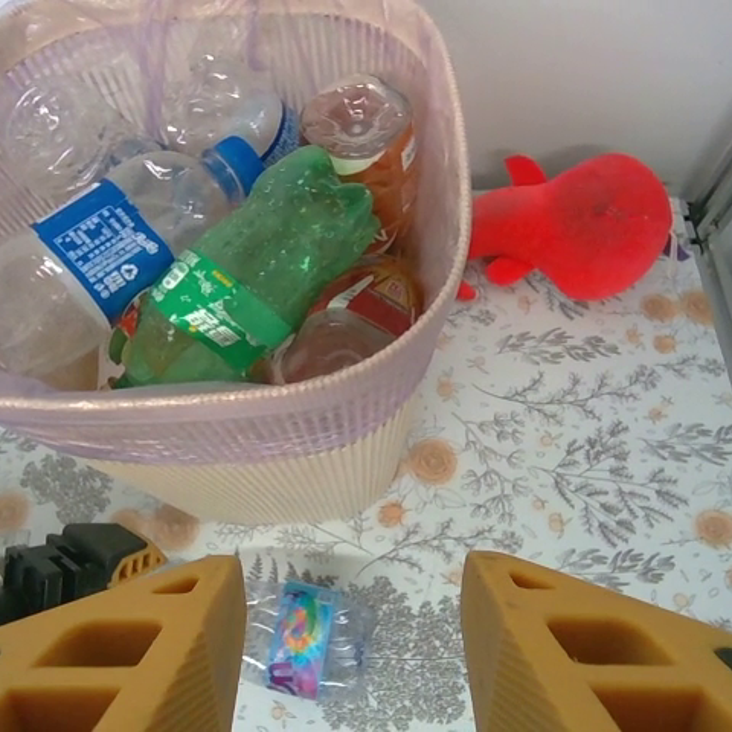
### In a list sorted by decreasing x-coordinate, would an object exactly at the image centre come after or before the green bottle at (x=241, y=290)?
before

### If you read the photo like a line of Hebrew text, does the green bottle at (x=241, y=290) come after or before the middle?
after

